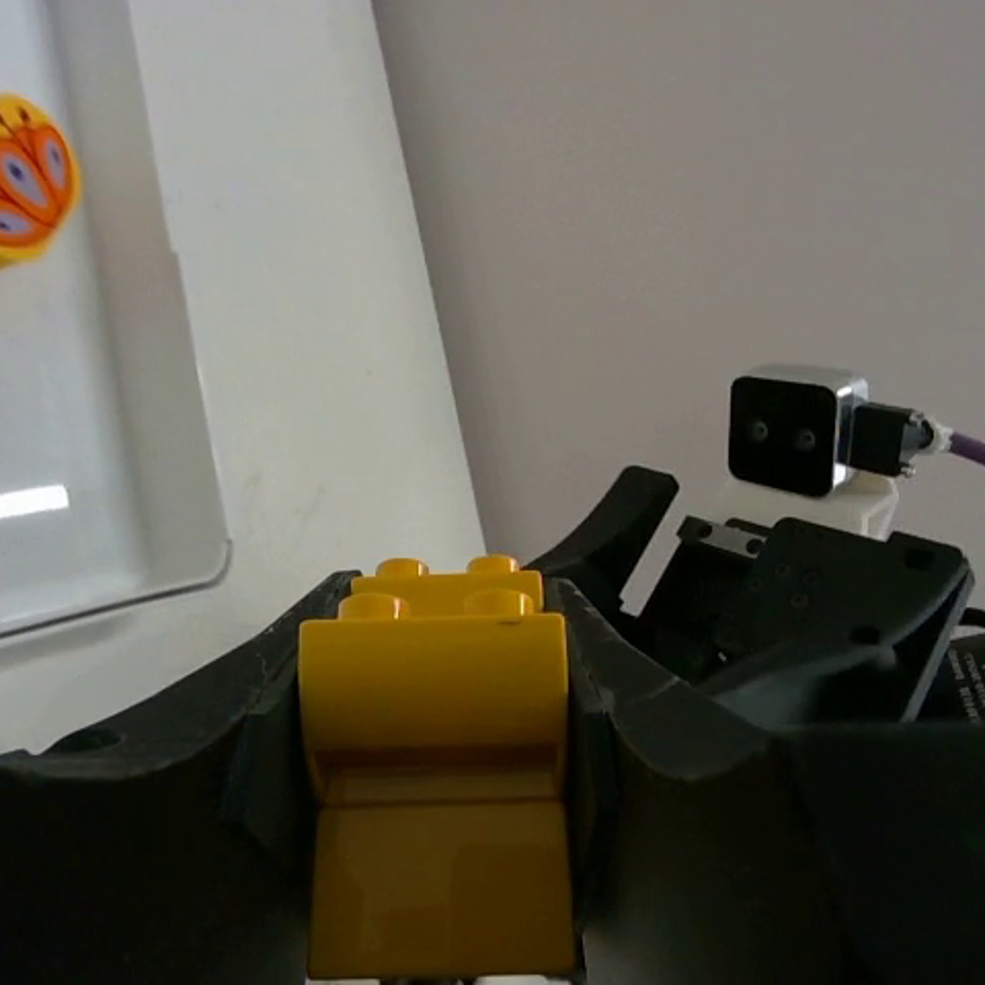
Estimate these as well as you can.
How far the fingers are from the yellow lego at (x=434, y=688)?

My estimate: 56 mm.

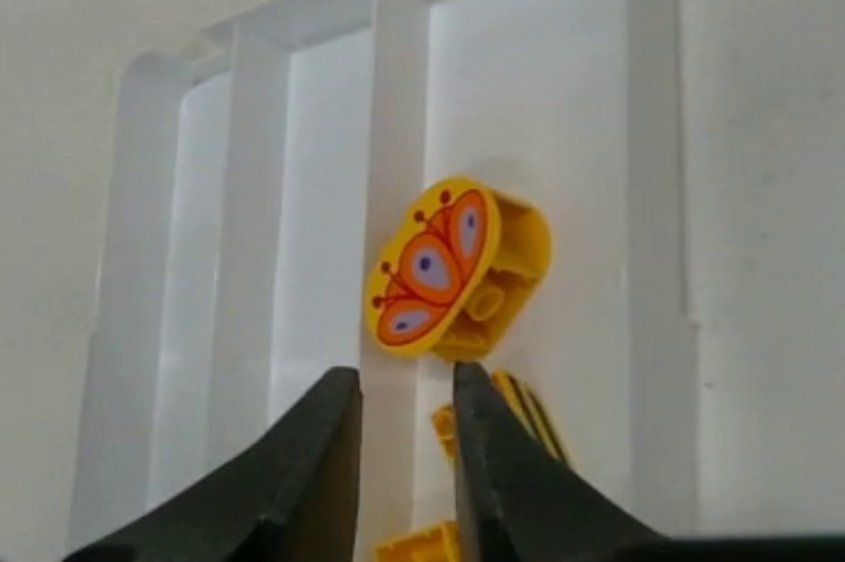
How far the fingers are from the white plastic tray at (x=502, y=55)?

My estimate: 203 mm.

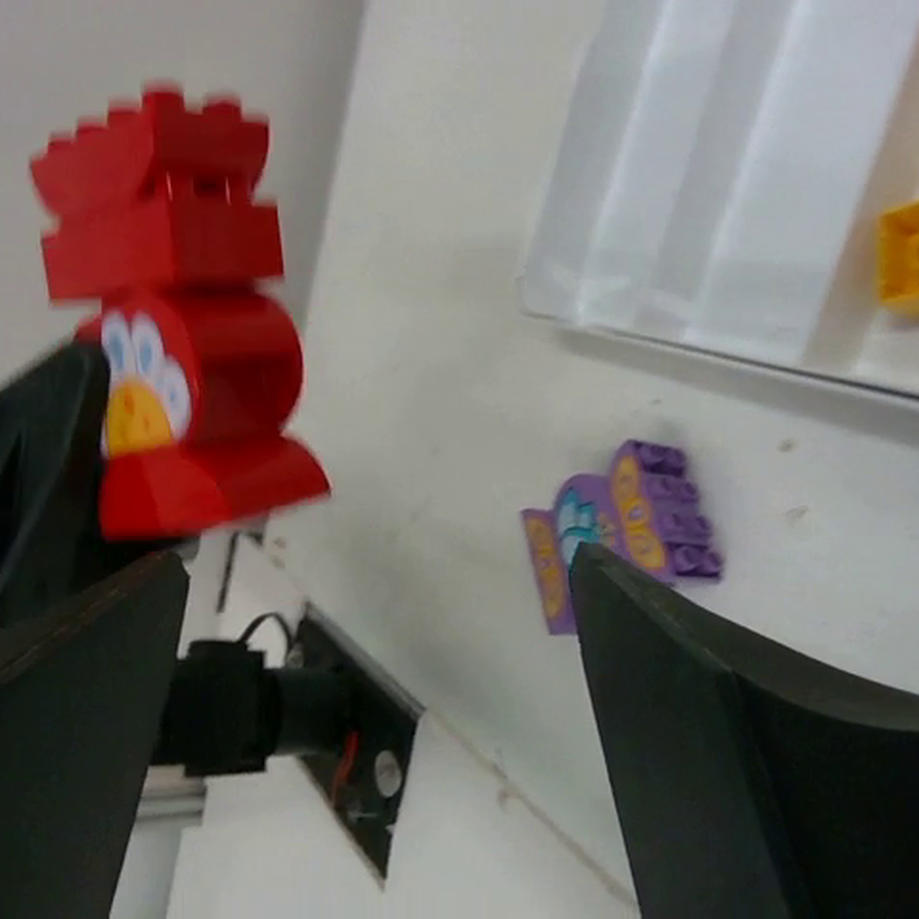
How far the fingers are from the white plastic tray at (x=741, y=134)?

My estimate: 274 mm.

